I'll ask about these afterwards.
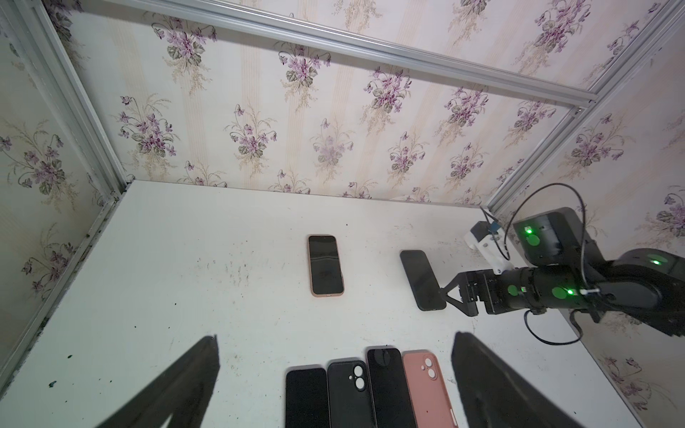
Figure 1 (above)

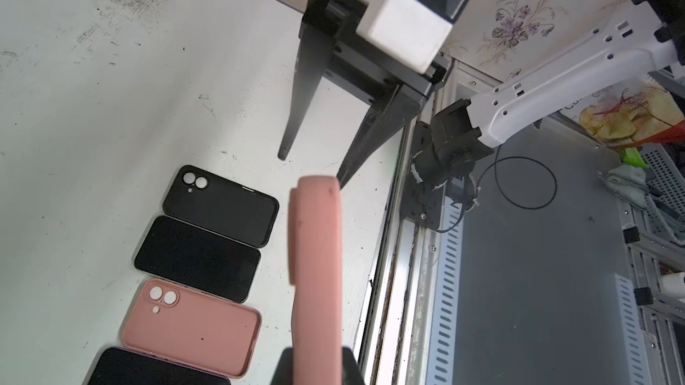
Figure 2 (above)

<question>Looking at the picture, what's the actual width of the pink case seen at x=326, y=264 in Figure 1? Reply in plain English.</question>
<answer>About 7.1 cm across.</answer>
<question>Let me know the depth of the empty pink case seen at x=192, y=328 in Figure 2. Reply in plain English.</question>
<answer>About 39.1 cm from the camera.</answer>
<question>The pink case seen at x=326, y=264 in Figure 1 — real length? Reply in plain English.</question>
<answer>Probably 14.3 cm.</answer>
